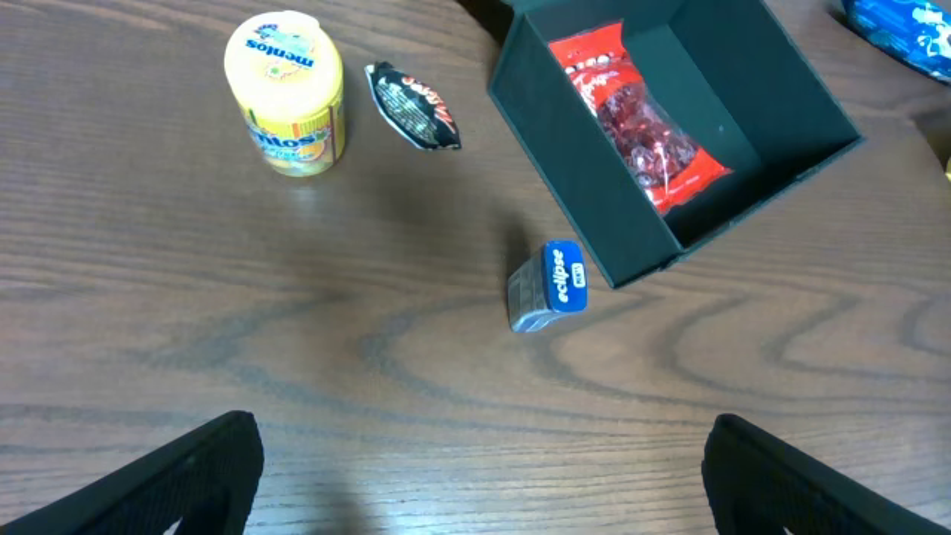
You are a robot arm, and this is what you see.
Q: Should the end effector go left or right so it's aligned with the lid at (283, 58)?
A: left
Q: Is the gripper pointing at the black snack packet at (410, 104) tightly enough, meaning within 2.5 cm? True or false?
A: false
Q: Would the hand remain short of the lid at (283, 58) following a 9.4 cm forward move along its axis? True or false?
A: true
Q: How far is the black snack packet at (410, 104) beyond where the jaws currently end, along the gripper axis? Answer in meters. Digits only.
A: 0.276
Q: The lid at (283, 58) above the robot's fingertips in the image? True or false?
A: true
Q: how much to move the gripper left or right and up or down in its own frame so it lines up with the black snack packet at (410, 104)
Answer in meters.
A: left by 0.047 and up by 0.027
